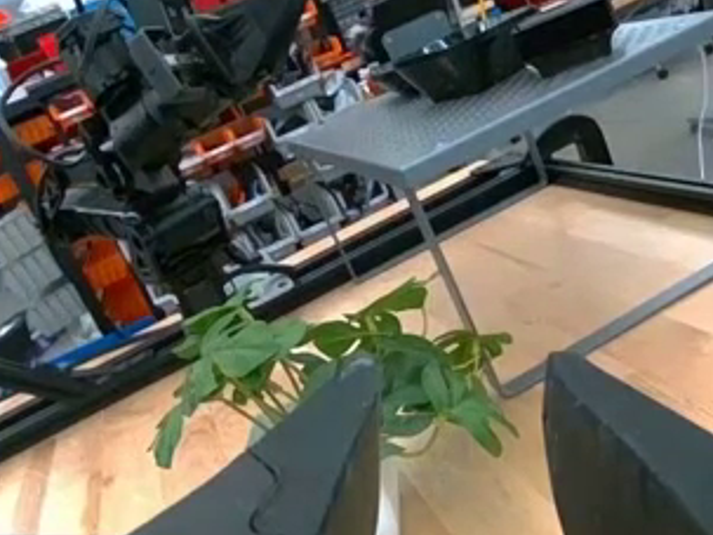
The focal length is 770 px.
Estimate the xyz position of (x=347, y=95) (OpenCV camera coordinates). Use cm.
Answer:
(-2.7, -52.8, 233.1)

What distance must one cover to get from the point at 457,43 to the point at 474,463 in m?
0.286

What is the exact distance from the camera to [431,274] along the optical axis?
686 millimetres

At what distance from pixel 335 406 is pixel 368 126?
518 mm

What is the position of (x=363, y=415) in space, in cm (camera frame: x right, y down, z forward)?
(0.1, 1.6, 8.4)

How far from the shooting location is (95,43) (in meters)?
0.606

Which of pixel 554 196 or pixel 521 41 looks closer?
pixel 521 41

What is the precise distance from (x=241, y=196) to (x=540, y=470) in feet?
6.562

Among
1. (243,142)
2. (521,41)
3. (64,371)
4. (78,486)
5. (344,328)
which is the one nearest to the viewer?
(344,328)

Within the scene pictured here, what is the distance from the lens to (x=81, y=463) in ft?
2.052

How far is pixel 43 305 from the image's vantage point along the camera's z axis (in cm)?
269.6

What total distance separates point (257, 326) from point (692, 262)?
12.49 inches

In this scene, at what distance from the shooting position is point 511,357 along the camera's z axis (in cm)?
49.5

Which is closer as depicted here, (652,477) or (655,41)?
(652,477)

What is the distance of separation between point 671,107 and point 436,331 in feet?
10.662

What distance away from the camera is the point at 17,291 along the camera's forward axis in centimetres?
269.3

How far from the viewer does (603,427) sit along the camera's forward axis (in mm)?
81

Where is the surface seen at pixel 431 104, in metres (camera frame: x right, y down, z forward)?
(0.056, -0.121, 0.563)

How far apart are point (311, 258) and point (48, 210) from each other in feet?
1.016

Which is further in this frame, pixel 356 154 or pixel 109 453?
pixel 109 453

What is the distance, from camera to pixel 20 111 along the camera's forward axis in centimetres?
247.5

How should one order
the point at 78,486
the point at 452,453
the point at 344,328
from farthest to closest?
the point at 78,486 > the point at 452,453 > the point at 344,328

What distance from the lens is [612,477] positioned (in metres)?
0.079
